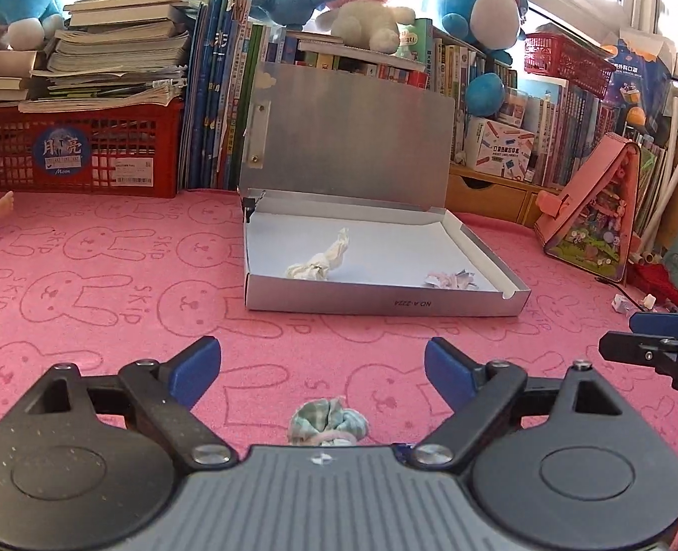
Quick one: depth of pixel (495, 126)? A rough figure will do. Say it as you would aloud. fifty-eight centimetres
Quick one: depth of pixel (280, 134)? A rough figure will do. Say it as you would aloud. fifty centimetres
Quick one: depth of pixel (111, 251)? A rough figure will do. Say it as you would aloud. thirty-four centimetres
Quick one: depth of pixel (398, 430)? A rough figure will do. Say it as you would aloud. twenty-three centimetres
